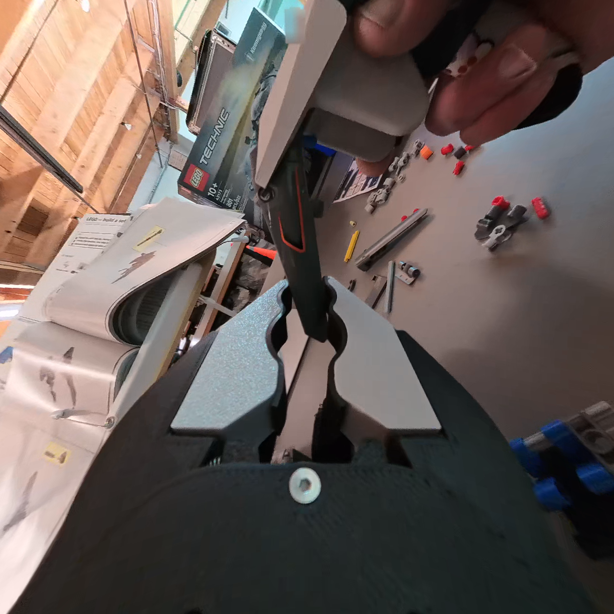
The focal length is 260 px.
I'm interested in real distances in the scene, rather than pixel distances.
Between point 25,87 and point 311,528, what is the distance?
5206 millimetres

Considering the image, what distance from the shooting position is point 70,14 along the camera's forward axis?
10.527ft

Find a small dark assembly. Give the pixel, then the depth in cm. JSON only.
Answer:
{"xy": [499, 223], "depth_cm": 17.1}

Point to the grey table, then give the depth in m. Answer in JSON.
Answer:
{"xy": [499, 331], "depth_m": 0.148}

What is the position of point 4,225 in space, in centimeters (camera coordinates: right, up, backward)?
(-388.1, 104.8, -330.3)

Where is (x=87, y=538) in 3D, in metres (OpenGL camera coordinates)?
(-0.039, -0.041, -0.046)

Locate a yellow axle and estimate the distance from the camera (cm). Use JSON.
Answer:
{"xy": [351, 247], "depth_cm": 33.3}

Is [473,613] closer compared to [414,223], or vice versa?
[473,613]

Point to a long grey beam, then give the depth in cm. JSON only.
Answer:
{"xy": [388, 239], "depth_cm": 25.7}

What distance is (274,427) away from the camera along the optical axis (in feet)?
0.25

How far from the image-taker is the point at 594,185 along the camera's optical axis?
0.443ft

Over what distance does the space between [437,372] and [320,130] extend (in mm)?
129

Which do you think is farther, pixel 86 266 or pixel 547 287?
pixel 86 266

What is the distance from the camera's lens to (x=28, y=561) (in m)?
0.24

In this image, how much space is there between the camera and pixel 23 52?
9.321 ft

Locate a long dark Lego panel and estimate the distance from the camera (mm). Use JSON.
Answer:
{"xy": [296, 252], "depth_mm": 118}

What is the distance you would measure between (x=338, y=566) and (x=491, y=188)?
23.6cm

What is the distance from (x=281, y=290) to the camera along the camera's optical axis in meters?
0.12

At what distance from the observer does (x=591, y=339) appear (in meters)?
0.12

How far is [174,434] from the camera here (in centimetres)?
6.2

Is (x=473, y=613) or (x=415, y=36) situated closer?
(x=473, y=613)

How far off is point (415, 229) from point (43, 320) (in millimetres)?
517
